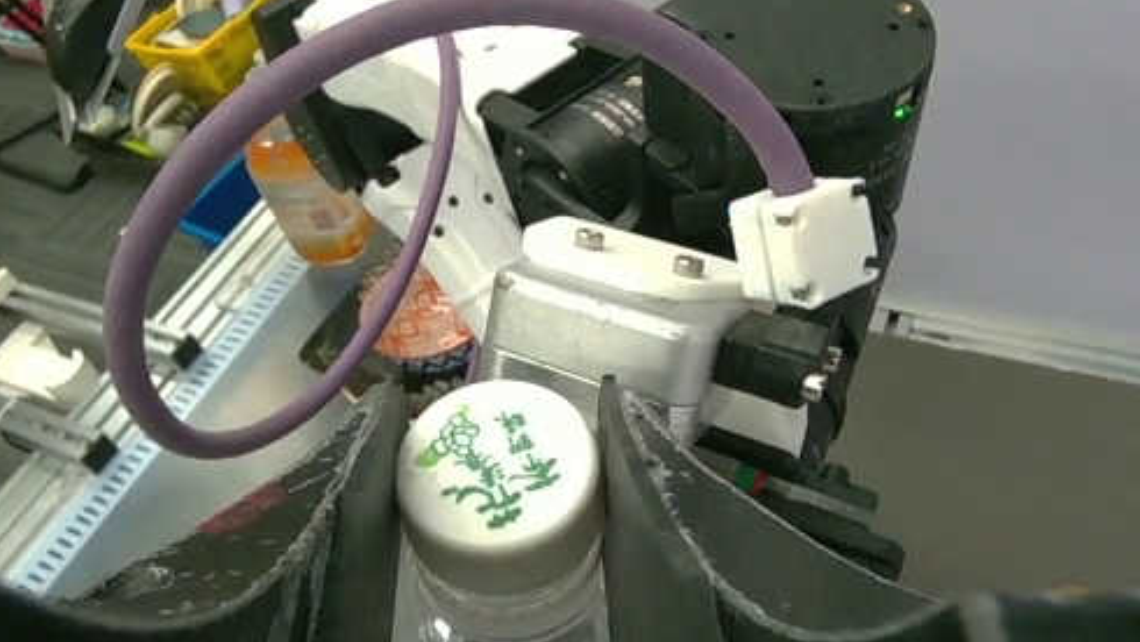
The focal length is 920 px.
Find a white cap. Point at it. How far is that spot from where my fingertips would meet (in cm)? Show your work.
Where the fingertips would meet: pixel (507, 403), depth ≈ 14.9 cm
White cap: pixel (496, 468), depth ≈ 12.5 cm
Ahead = object depth − fingertip depth = 12.5 − 14.9 = -2.4 cm
Right of the fingertips ≈ -0.1 cm
Down from the fingertips ≈ 0.6 cm
Straight-line distance = √(ahead² + right² + down²) = √((-2.4)² + (-0.1)² + 0.6²) = 2.5 cm
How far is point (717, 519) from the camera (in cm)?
9.1
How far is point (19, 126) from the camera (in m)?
2.910
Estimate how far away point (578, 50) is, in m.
0.339
